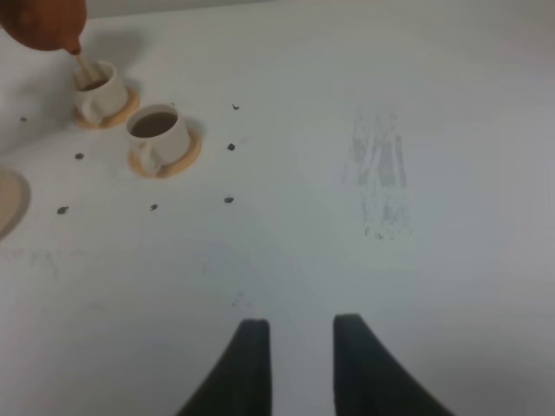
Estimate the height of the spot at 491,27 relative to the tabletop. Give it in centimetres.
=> 0.0 cm.
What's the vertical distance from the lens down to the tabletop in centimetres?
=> 36.1 cm.
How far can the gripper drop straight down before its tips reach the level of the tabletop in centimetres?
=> 25.0 cm.
